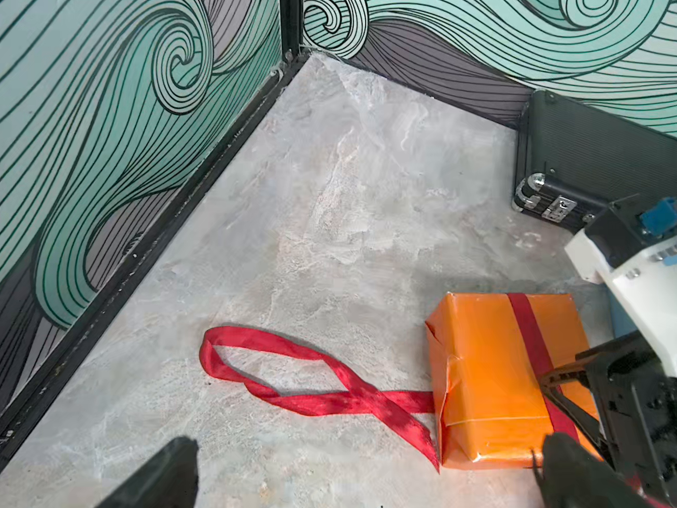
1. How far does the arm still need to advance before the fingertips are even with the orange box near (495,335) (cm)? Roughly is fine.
18 cm
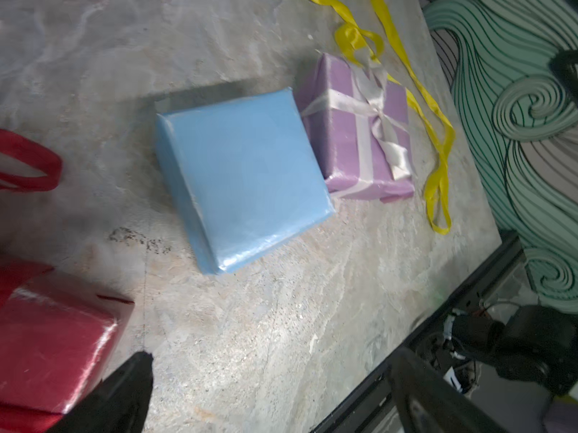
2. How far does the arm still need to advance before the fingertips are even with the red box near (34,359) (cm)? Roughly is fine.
3 cm
